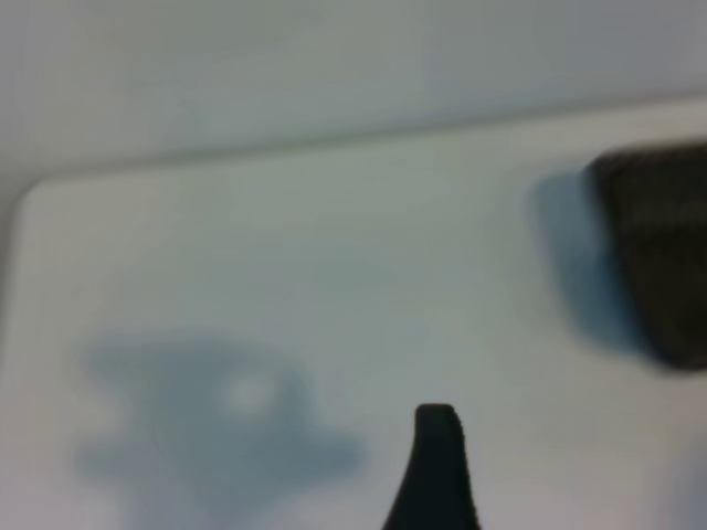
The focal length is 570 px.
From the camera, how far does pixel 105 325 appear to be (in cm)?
48.4

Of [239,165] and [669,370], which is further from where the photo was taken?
[239,165]

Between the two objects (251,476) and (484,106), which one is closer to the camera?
(251,476)

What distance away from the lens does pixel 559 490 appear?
408 mm

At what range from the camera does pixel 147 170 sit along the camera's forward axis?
568 mm

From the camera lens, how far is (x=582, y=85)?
57.2 cm

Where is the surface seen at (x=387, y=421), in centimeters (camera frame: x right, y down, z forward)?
(2.0, 13.1, 43.7)

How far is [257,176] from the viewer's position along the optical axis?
56.1cm

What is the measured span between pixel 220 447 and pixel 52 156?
0.330 m

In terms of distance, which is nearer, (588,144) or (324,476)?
(324,476)

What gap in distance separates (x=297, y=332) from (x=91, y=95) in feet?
0.906

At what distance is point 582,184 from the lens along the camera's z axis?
1.792 feet

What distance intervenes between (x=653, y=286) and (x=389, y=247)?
221 millimetres

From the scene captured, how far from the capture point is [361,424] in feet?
1.431

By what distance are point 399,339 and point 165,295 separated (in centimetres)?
20.6

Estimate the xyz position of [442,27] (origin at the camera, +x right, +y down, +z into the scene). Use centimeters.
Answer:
(7.0, -19.2, 49.2)

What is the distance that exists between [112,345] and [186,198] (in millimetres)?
153

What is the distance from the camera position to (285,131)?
1.873ft

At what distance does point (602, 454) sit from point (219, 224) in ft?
1.219

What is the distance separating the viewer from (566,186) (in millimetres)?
545

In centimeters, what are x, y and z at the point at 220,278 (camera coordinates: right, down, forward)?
(-12.4, 2.5, 50.5)
